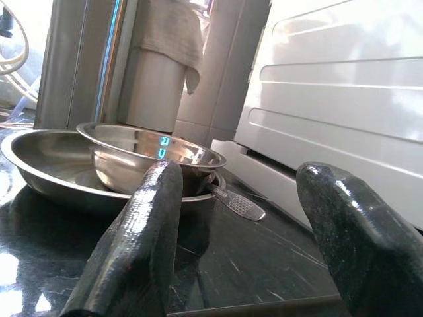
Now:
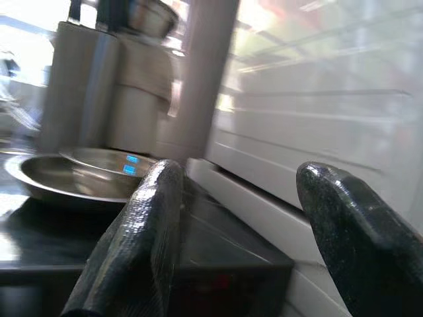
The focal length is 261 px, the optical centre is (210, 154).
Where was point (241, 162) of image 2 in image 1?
[287, 147]
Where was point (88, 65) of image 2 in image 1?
[103, 16]
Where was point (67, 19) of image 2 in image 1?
out of view
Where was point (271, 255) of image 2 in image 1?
hidden
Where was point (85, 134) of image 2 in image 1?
[99, 106]
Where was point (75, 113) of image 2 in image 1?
[87, 79]
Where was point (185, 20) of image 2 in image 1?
out of view
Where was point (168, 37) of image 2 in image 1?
out of view
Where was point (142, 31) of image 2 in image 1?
out of view
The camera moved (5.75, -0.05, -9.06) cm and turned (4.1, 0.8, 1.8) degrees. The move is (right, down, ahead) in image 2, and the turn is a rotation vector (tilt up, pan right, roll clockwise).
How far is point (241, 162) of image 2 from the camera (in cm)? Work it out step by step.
Same point in image 1: (287, 147)
Lens distortion: small
Without the rotation = (287, 147) rotated by (-4.1, -0.8, -1.8) degrees = (283, 163)
Disparity in x = 283 − 241 = 42 px
Pixels from centre = 283 − 210 = 73 px
Depth = (focal length × move right − pixels from centre × move ahead) / disparity = (261 × 5.75 − 73 × (-9.06)) / 42 = (1500.75 − (-661.38)) / 42 = 2162.13 / 42 = 51.5 cm
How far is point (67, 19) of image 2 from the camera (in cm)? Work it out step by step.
Same point in image 1: out of view, so can't triangulate
Depth ≈ 45.0 cm
